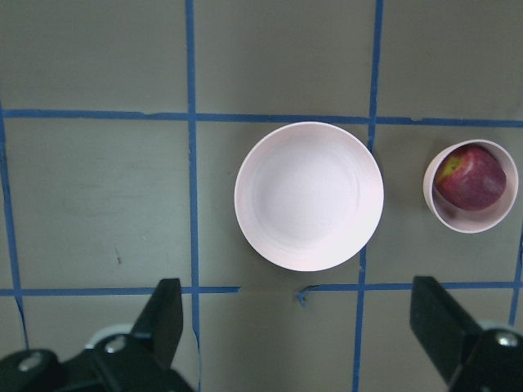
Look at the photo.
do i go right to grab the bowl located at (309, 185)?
Yes
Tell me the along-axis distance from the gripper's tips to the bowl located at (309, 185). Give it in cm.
About 36.3 centimetres
